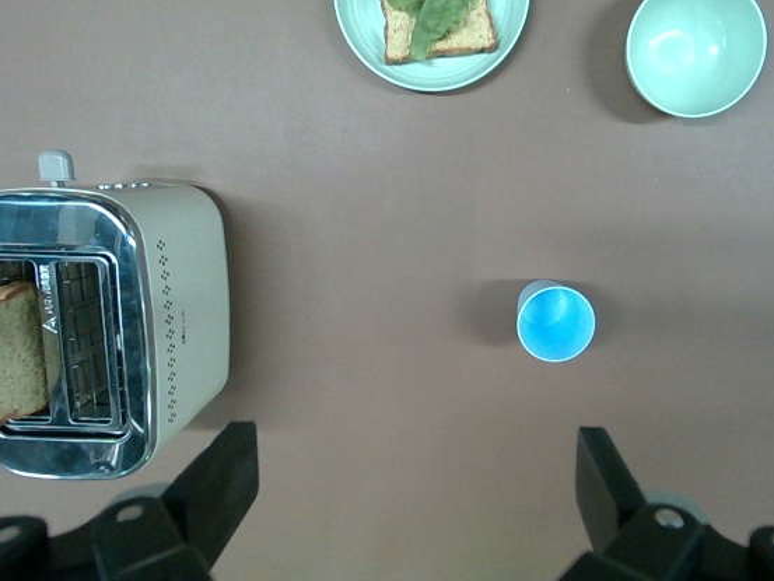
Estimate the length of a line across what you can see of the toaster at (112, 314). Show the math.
Actual size ≈ 17.5 cm
Endpoints: (41, 314), (228, 314)
Apparent size = 228 - 41 = 187 px
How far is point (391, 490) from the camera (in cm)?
65.6
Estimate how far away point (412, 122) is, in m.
0.588
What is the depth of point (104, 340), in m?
0.448
